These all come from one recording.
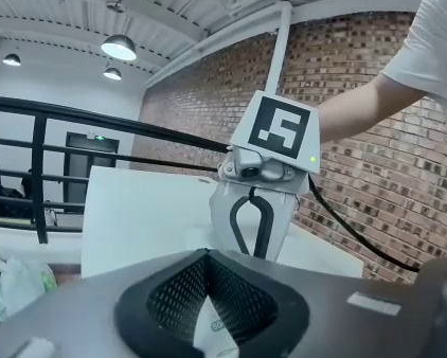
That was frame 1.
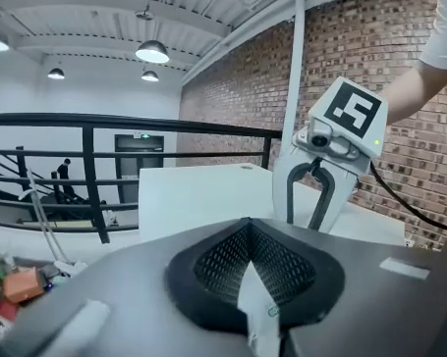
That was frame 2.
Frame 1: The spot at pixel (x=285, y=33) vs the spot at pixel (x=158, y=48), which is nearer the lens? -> the spot at pixel (x=285, y=33)
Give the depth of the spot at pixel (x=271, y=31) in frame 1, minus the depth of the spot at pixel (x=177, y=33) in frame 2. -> -109.4 cm
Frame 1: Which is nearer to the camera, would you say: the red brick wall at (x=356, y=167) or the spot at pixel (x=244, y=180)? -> the spot at pixel (x=244, y=180)
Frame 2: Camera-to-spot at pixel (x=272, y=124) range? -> around 150.8 cm
